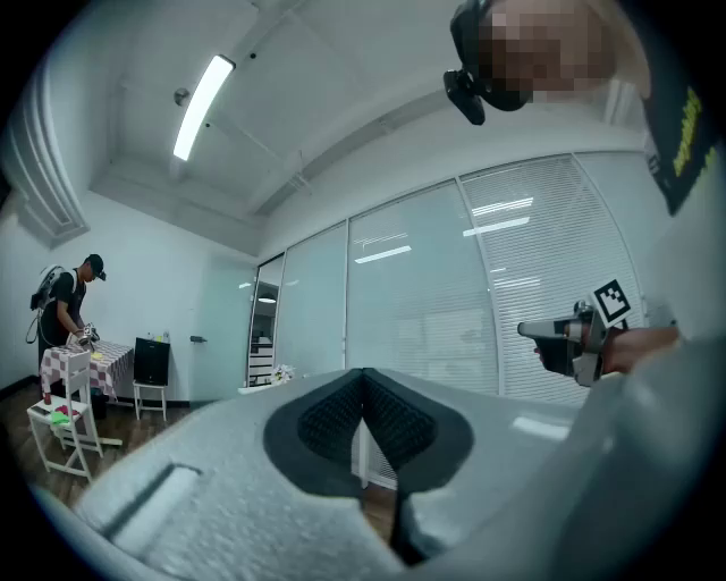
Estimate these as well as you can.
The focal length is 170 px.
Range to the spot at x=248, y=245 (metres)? 2.79 metres
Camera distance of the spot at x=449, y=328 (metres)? 1.01 metres
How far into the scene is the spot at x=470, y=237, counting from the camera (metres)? 1.07 metres
